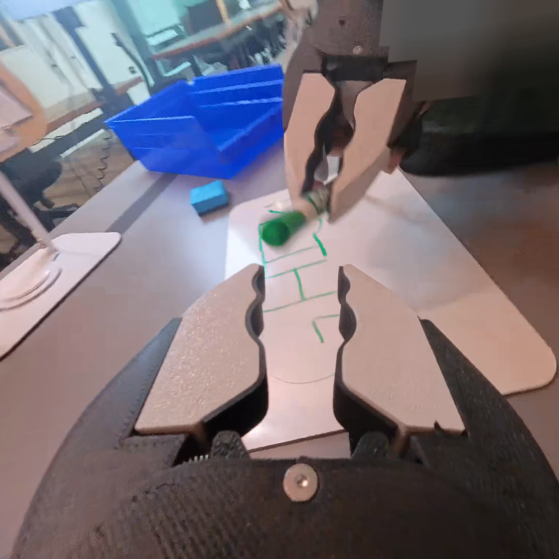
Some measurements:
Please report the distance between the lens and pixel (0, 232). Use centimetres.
295.0 centimetres
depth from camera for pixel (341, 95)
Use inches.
8.0 inches
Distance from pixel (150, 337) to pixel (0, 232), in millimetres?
3678 millimetres
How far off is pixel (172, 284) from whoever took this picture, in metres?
0.337 metres
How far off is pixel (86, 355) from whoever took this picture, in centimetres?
29.6 centimetres
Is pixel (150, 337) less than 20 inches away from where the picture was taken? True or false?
true
